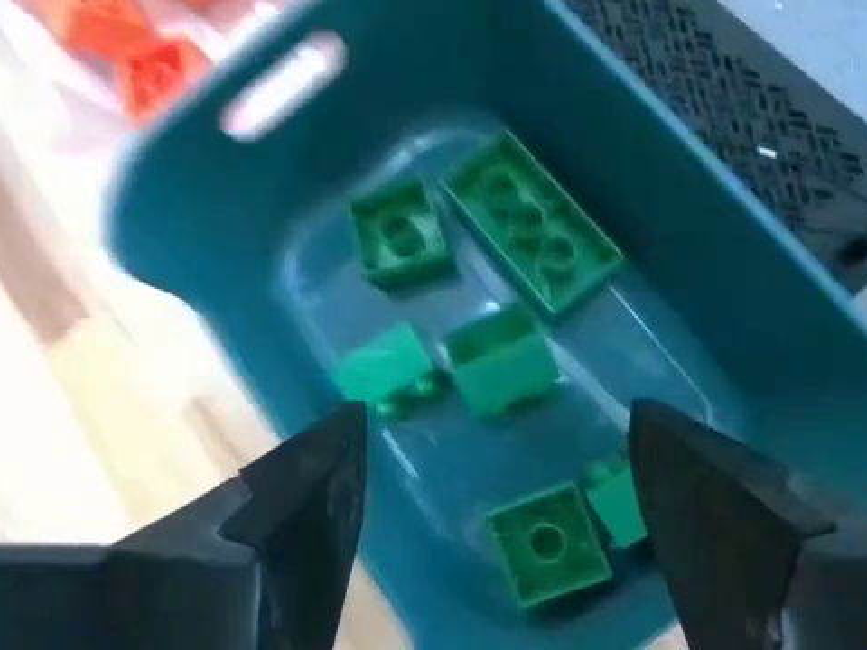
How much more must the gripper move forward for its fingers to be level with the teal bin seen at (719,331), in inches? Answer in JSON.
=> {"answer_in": 3.2}
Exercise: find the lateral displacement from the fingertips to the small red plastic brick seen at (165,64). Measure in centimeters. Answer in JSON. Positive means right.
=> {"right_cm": -12.5}
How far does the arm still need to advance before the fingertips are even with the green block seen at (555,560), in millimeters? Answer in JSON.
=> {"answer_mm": 56}
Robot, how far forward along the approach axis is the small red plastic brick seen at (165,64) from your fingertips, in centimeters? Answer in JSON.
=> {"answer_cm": 17.3}
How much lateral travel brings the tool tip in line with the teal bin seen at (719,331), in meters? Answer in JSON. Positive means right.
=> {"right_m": 0.082}
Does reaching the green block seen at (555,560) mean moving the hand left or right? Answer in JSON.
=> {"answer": "right"}
